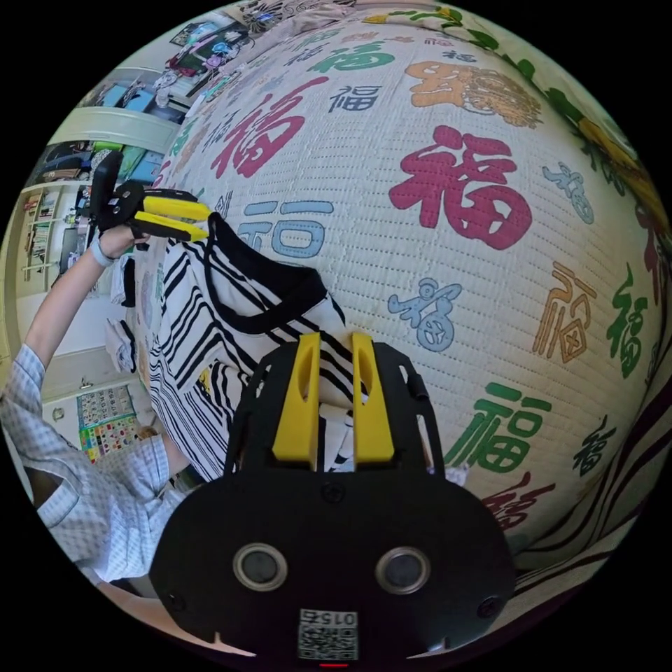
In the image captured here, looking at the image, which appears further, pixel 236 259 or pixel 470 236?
pixel 236 259

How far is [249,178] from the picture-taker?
162mm

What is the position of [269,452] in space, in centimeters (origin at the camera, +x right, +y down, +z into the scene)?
(-2.3, 3.8, 5.9)

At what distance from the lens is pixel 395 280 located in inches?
5.04

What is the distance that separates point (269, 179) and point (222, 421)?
0.312 metres

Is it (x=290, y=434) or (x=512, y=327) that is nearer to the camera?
(x=290, y=434)

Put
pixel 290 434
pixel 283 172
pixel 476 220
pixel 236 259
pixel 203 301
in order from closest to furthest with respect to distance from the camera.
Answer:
pixel 290 434 < pixel 476 220 < pixel 283 172 < pixel 236 259 < pixel 203 301

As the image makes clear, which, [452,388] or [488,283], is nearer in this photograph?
[488,283]

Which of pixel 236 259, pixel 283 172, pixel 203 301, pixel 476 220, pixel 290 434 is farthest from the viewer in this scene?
pixel 203 301

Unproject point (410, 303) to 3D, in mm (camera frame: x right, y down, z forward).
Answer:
(50, -25, 127)

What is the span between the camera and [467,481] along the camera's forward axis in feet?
0.418

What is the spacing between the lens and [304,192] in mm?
142

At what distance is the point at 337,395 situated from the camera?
0.518 ft

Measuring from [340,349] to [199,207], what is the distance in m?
0.267

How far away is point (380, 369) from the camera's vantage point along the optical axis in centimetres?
9.2

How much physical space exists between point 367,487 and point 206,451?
408mm

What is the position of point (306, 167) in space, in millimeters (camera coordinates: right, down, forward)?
(-28, -158, 137)

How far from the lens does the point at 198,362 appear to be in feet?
0.766

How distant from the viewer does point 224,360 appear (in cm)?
21.7

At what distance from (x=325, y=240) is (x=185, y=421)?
0.454 metres

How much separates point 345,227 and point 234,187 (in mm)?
167

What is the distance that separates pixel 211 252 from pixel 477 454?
0.347m

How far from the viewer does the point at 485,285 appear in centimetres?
10.4
